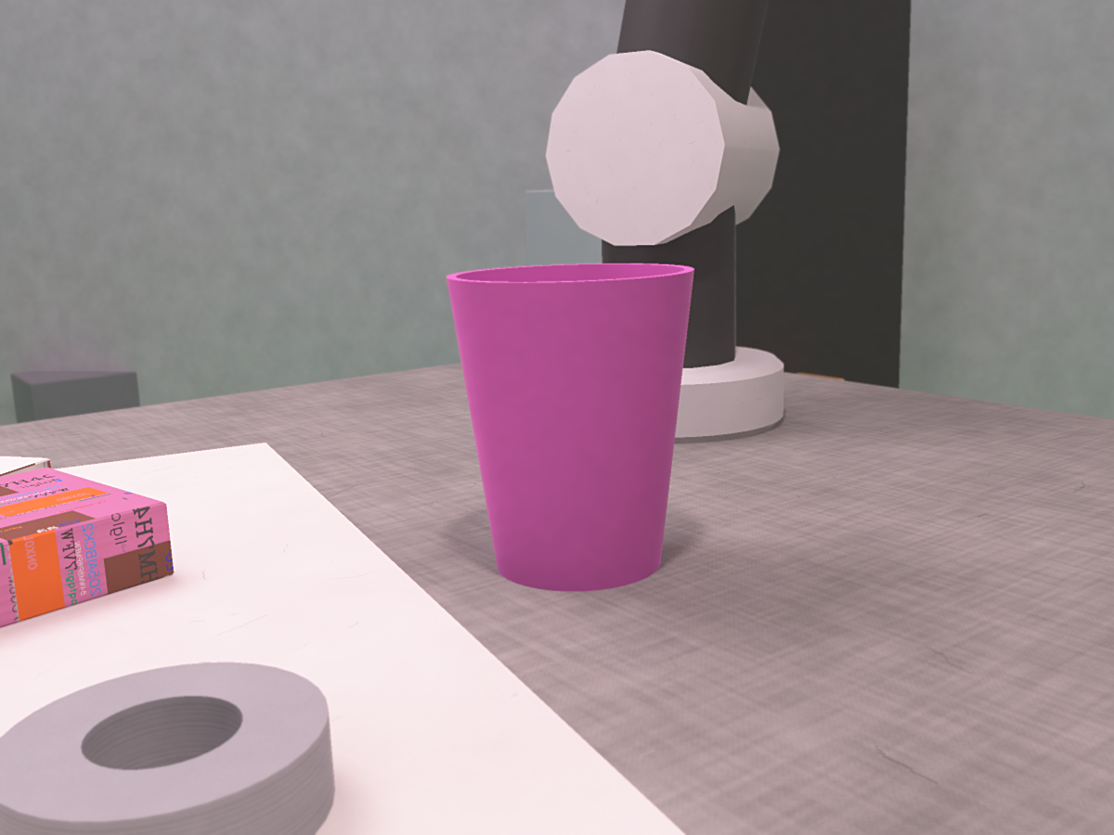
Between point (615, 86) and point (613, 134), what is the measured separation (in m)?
0.023

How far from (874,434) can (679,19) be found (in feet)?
0.755

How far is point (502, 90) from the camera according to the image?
2657mm

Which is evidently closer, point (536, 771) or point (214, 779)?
point (214, 779)

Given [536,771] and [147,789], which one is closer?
[147,789]

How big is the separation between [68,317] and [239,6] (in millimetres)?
998

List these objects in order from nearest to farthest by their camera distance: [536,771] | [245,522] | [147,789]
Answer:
[147,789], [536,771], [245,522]

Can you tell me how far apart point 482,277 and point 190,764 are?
21.1cm

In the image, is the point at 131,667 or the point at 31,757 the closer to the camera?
the point at 31,757

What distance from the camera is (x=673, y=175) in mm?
531

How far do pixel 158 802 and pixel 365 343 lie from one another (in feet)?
8.934

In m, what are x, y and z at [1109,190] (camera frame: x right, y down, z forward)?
(1.222, -0.502, 2.401)

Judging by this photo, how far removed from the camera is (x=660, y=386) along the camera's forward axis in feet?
1.127

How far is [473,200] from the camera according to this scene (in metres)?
2.730

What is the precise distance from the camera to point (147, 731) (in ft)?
0.792

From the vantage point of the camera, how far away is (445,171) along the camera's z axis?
2.731m

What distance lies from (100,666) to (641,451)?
0.560 feet

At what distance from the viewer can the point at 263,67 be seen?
278.3 centimetres

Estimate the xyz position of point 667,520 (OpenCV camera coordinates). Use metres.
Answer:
(0.044, 0.040, 0.426)

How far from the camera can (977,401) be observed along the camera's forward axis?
636 millimetres

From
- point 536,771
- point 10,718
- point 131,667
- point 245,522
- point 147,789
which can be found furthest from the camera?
point 245,522

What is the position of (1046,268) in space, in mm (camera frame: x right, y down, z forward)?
(1110, -338, 2463)

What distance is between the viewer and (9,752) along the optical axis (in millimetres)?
220
